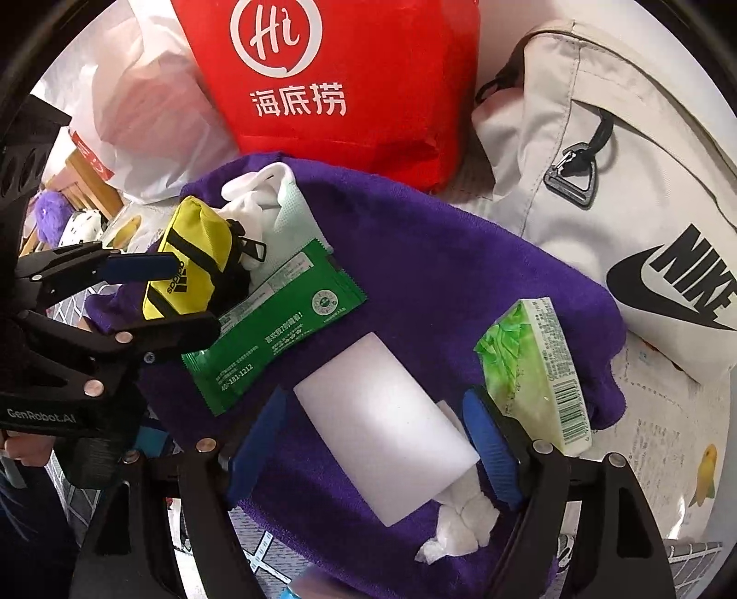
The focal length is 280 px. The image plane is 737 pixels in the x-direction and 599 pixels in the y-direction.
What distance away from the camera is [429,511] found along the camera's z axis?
120 mm

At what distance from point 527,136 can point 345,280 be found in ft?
0.505

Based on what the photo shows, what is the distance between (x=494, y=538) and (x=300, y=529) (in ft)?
0.335

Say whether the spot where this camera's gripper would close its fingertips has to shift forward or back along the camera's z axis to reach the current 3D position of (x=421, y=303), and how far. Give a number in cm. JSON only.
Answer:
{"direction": "forward", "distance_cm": 4.7}

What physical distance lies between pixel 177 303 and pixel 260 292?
6.5cm

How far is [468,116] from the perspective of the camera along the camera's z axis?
0.177m

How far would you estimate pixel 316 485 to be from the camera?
13.3 cm

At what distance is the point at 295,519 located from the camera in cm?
12.2

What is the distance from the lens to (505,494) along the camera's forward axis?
0.215ft

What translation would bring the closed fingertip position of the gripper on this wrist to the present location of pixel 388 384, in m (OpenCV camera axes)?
(0.005, -0.006, -0.007)

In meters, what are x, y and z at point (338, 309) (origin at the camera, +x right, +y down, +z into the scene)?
(-0.022, -0.002, 0.173)

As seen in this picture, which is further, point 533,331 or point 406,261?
point 406,261

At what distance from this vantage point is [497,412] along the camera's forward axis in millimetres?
91

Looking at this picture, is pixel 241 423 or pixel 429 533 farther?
pixel 429 533

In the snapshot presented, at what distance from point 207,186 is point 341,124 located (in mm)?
134

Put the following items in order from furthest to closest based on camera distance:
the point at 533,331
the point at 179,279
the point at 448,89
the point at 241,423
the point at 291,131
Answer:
the point at 291,131
the point at 179,279
the point at 448,89
the point at 533,331
the point at 241,423

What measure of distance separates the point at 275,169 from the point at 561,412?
22.1 centimetres

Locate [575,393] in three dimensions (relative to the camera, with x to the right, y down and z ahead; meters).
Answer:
(0.083, 0.033, 0.093)

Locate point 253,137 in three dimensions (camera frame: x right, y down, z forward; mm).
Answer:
(-118, -172, 220)

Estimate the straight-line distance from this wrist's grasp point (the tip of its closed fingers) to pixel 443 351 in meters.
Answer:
0.053

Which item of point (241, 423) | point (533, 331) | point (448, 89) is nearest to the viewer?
point (241, 423)

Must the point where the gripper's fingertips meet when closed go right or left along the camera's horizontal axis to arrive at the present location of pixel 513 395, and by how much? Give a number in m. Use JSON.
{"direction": "right", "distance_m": 0.064}

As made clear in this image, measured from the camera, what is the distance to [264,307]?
172 millimetres

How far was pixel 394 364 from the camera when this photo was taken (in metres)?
0.127

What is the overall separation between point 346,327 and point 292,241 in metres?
0.069

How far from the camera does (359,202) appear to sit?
0.199m
